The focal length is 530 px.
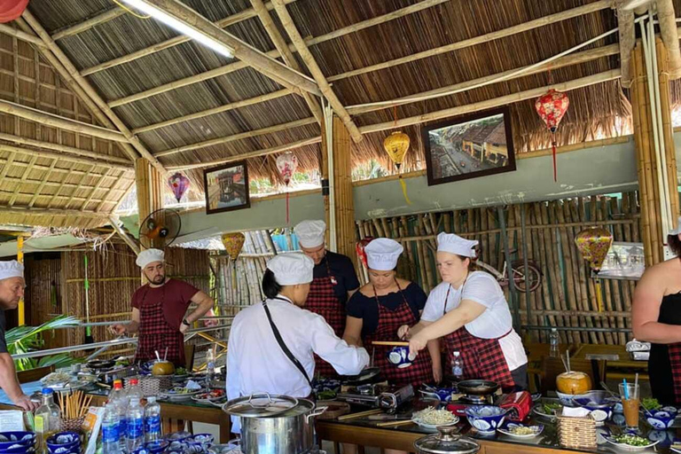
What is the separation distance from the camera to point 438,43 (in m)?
5.01

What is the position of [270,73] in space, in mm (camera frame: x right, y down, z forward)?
(-638, -1393, 4801)

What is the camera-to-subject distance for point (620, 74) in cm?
465

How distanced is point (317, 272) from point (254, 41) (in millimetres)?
2718

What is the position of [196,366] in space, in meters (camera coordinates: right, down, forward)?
(-2.67, 2.58, 9.81)

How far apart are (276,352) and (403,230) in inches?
193

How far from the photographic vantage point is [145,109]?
671 centimetres

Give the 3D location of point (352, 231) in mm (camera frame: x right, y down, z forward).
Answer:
(126, 51, 5559)

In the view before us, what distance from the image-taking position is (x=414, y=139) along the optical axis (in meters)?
5.93

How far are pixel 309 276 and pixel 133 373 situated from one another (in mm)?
1790

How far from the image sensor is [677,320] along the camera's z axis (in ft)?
7.99

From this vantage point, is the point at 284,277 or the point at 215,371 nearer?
the point at 284,277

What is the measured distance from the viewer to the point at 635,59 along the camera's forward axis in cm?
429

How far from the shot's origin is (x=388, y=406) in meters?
2.51

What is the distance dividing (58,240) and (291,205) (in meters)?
5.00

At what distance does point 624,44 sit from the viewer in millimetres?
4277

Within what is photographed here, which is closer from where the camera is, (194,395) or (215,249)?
(194,395)

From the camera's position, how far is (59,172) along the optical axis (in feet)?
23.4

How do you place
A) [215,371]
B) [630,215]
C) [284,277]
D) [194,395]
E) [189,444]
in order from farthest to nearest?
[630,215], [215,371], [194,395], [284,277], [189,444]

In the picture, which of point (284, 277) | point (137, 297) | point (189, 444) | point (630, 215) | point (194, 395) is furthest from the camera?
point (630, 215)

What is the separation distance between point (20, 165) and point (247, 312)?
568 cm

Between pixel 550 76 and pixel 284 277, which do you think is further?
pixel 550 76

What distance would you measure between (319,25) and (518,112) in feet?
7.14
